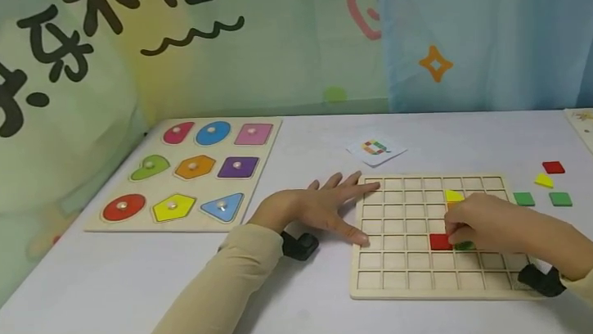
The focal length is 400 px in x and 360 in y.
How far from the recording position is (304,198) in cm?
49.0

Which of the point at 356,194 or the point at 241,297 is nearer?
the point at 241,297

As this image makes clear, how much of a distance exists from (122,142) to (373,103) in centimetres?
44.3

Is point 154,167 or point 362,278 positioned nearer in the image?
point 362,278

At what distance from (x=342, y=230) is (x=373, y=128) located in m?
0.28

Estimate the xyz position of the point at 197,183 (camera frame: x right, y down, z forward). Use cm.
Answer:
(-14.9, 2.8, 65.8)

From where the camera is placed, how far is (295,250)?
0.49 meters

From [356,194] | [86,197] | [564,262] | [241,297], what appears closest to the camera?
[564,262]

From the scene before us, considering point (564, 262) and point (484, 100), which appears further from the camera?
point (484, 100)

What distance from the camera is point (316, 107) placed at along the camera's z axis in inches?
31.87

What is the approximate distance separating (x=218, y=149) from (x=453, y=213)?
1.378ft

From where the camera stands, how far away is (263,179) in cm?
64.6

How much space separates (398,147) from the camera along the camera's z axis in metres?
0.66

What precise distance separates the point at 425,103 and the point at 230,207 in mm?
419

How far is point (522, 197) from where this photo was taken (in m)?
0.52

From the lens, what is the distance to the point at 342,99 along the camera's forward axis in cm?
78.5

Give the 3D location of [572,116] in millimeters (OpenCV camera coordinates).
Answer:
(479, -98, 634)

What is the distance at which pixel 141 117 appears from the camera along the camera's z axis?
781 mm

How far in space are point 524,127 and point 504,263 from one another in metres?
0.32

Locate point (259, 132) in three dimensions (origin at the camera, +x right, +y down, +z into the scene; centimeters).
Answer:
(-6.4, -6.9, 74.3)

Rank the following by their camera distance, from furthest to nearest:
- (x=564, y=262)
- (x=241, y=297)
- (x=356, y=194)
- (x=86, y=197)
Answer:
(x=86, y=197), (x=356, y=194), (x=241, y=297), (x=564, y=262)

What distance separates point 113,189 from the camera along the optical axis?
67.7 centimetres

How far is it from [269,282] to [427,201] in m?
0.24
